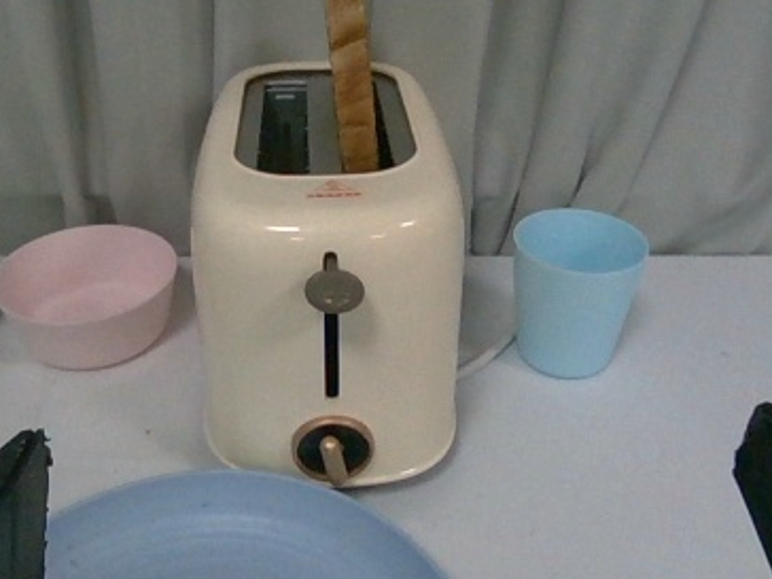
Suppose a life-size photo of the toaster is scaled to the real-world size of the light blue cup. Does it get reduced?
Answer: yes
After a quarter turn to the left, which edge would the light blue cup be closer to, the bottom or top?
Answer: top
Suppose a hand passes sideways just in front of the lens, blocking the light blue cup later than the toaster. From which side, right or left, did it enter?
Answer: left
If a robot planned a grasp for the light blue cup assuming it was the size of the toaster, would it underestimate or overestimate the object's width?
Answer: overestimate
